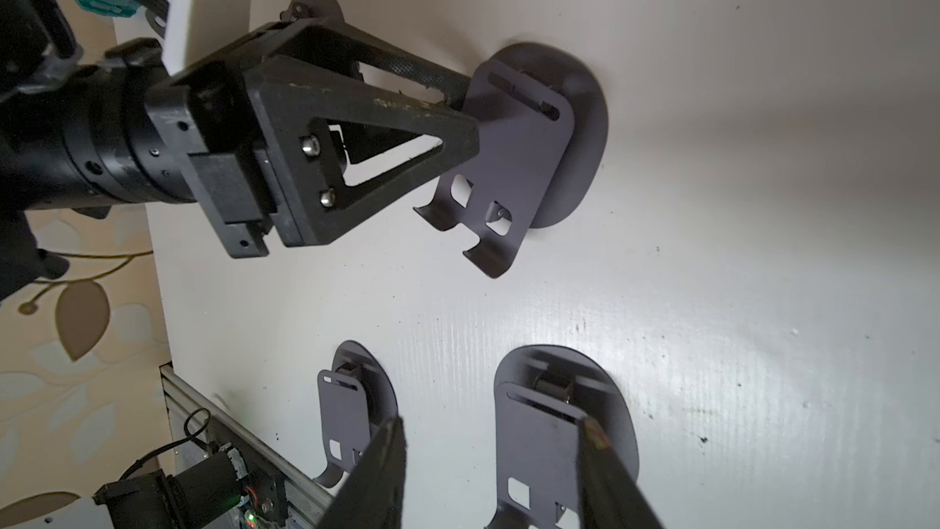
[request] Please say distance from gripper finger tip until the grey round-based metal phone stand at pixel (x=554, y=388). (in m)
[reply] 0.111 m.
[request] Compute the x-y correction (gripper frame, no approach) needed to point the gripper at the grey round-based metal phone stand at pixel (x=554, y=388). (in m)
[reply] Right 0.033 m, down 0.070 m.
